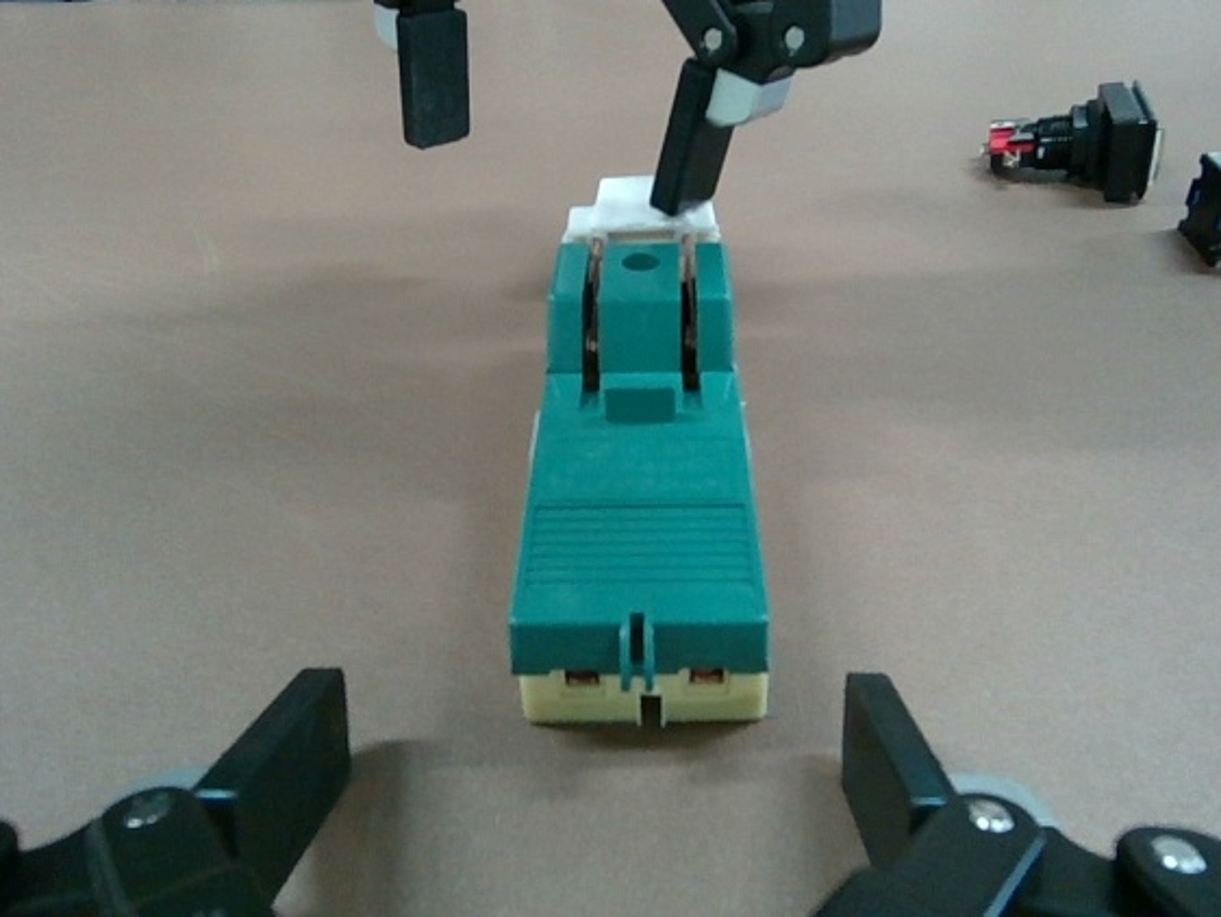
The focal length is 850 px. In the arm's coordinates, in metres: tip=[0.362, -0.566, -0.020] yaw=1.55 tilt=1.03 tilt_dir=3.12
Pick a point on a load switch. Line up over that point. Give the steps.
Load switch: at (637, 507)
Where the gripper would land: (596, 723)
Error right in the picture ≈ 0.009 m
Error up in the picture ≈ 0.018 m
Picture right, in the arm's axes = (cos(yaw), sin(yaw)) = (cos(1.55), sin(1.55)) = (0.021, 1.000)
Picture up, in the arm's axes = (-sin(yaw), cos(yaw)) = (-1.000, 0.021)
Move = error right × picture right + error up × picture up = 0.009 × (0.021, 1.000) + 0.018 × (-1.000, 0.021) = (-0.018, 0.009) m
Goal = tip + move = (0.362, -0.566) + (-0.018, 0.009) = (0.344, -0.557) m
Distance to move = √((-0.018)² + 0.009²) = 0.02012 m
Lined up before the move (within 0.02 m)? 0.02012 ≥ 0.02, so no
